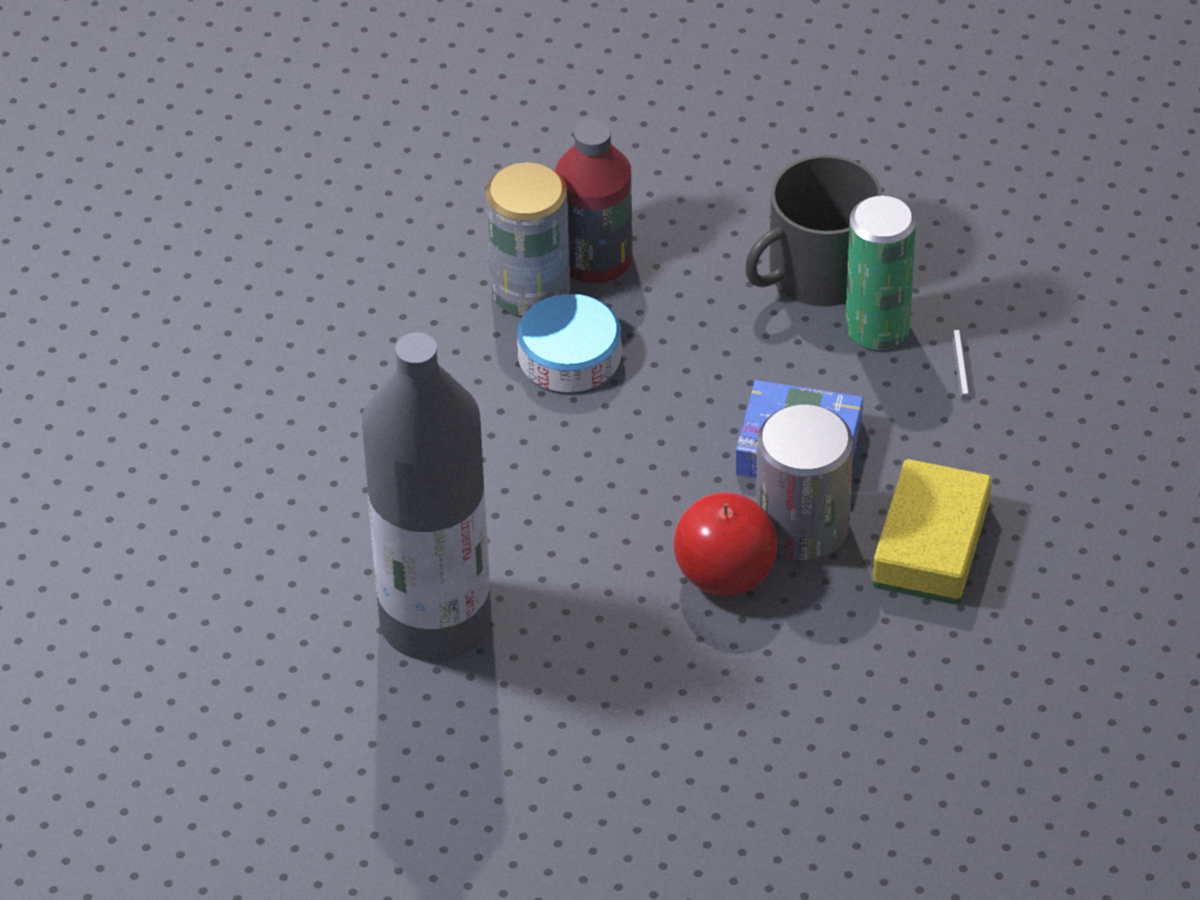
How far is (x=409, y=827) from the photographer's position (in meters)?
3.206

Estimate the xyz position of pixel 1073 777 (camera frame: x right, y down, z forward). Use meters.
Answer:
(0.358, 0.247, 3.227)

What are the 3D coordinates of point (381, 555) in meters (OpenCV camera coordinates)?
(-0.166, 0.080, 3.243)

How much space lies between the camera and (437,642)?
10.806 ft

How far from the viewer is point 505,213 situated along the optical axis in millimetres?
3463

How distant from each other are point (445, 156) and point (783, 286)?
1.084ft

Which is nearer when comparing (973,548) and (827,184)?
(973,548)

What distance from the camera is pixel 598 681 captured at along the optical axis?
3295 mm

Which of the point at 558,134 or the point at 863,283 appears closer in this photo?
the point at 863,283

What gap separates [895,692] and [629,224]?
0.501 meters

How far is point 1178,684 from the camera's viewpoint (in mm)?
3284

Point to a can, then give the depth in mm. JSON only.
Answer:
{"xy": [880, 272], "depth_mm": 3445}

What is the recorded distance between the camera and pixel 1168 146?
3670 mm

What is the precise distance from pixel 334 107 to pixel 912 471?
0.663 metres

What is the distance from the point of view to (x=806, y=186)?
356.8cm

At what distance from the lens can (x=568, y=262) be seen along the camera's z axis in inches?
139.26

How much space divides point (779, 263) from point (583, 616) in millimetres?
387

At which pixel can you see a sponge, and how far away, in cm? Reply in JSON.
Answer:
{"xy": [932, 531], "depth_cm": 334.3}
